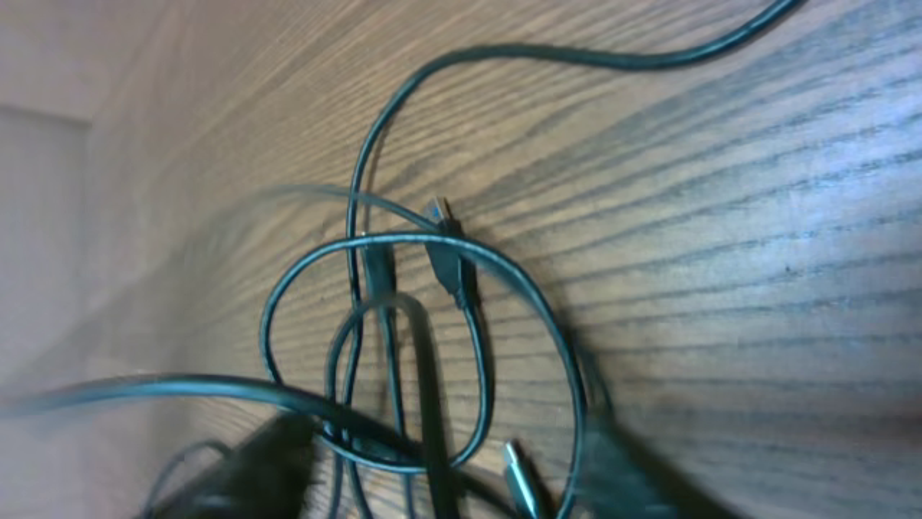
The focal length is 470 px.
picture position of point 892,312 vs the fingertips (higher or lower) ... Higher.
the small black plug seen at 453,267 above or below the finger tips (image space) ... Above.
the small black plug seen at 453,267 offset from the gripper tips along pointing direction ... 9.6cm.
